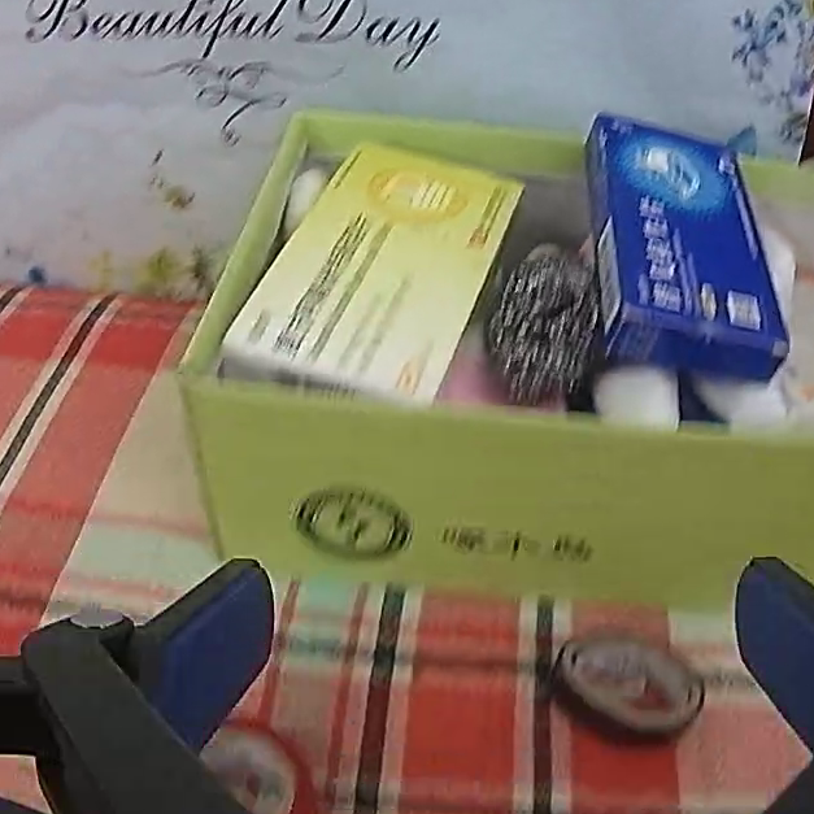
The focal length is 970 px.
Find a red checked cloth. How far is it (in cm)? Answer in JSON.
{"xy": [25, 448], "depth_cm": 33.7}
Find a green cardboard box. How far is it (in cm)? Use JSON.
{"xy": [648, 513], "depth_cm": 28.0}
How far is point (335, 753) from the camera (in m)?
0.261
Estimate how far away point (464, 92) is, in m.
0.375
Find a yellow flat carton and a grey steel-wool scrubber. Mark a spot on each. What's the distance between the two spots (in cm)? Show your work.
Yellow flat carton: pixel (375, 273), depth ≈ 30.6 cm
Grey steel-wool scrubber: pixel (540, 312), depth ≈ 30.4 cm
Difference in the image plane ≈ 5.4 cm
Depth difference = 30.6 - 30.4 = 0.2 cm
Distance = sqrt(difference in the image plane^2 + depth difference^2) = sqrt(5.4^2 + 0.2^2) = 5.4 cm
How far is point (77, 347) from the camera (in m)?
0.387
